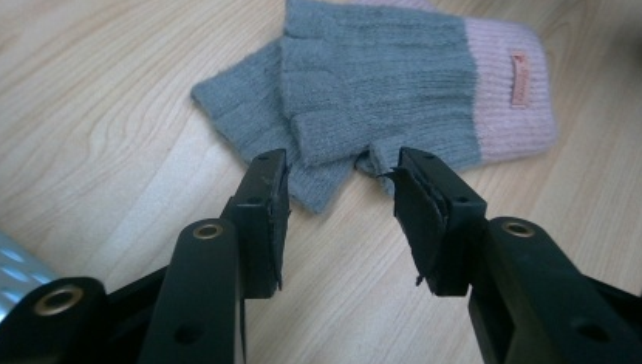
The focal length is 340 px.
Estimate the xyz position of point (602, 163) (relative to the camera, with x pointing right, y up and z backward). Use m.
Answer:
(0.176, 0.012, -0.208)

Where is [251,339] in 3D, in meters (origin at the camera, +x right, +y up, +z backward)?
(-0.029, -0.067, -0.141)

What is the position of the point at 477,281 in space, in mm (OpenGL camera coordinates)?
(37, -23, -78)

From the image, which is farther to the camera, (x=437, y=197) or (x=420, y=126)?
(x=420, y=126)

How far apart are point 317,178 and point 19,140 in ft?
0.463

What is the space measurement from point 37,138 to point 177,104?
0.212 feet

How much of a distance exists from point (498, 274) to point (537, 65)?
17.3cm

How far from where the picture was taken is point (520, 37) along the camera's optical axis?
191mm

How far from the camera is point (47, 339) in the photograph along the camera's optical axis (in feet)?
0.163

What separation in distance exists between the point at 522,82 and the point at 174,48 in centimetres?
19.6

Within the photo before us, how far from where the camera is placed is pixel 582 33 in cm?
25.0

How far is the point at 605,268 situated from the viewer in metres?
0.183

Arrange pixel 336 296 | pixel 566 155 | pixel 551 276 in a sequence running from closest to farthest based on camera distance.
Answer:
pixel 551 276 → pixel 336 296 → pixel 566 155

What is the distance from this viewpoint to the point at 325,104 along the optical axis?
0.581 feet

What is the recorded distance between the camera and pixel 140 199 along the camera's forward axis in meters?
0.155

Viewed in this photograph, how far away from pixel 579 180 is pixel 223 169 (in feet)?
0.679

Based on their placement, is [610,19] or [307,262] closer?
[307,262]

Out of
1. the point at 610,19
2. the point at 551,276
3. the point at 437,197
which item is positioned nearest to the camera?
the point at 551,276

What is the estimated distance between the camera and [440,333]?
0.156 m

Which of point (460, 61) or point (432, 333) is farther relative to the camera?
point (460, 61)

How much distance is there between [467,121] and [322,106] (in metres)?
0.080

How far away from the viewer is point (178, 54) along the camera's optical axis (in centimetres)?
18.7

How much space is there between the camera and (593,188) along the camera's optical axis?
20.1 centimetres
